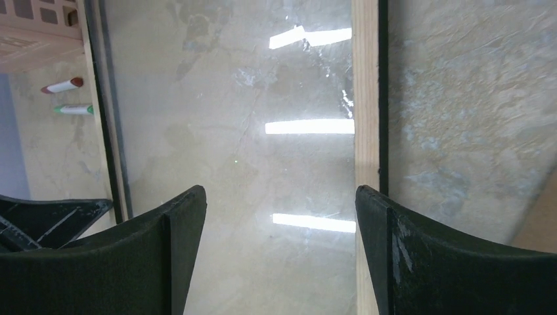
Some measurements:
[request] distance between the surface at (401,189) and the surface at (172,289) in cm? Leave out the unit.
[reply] 13.5
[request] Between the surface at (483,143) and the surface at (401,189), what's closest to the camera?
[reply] surface at (483,143)
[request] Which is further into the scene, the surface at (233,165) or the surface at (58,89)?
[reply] surface at (58,89)
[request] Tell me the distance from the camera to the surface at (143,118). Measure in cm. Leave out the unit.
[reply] 31.5
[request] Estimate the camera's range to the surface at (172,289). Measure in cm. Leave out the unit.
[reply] 10.4
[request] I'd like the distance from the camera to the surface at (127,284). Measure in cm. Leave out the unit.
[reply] 7.4
